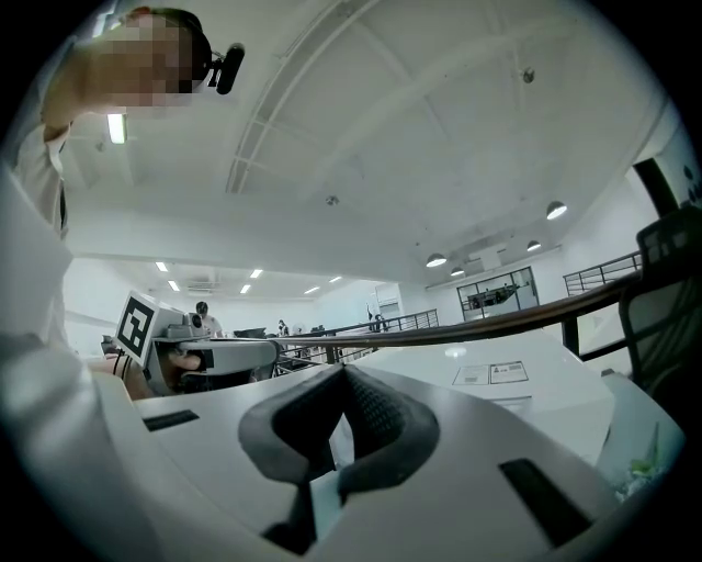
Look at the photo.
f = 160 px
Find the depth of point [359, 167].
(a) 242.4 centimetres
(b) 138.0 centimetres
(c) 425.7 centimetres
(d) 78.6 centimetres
a

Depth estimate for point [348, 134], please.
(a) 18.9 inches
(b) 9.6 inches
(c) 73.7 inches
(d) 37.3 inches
c

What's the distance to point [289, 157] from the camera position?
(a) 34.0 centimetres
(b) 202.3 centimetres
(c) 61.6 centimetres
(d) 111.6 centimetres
b

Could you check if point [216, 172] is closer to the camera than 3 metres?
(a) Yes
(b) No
a

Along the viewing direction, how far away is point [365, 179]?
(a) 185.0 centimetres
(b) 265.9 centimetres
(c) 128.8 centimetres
b

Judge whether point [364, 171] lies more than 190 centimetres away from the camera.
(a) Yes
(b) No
a

